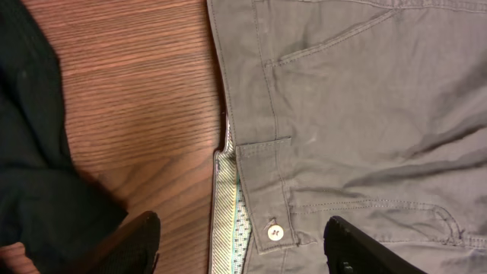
* **required lateral move for the pale button:** right
* **required lateral move for the grey shorts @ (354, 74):** right
* **tool tip to the grey shorts along axis (centimetres):** 18
* **axial distance tip to the pale button (centimetres):** 11
* **up/down move to align with the pale button (tool frame) (centimetres; count up as positive):** -12
